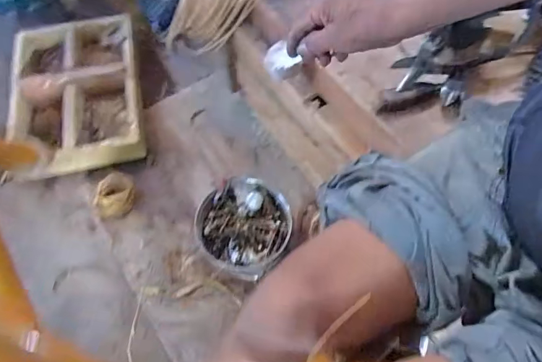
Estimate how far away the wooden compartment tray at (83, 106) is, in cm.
86.2
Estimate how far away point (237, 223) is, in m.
0.712
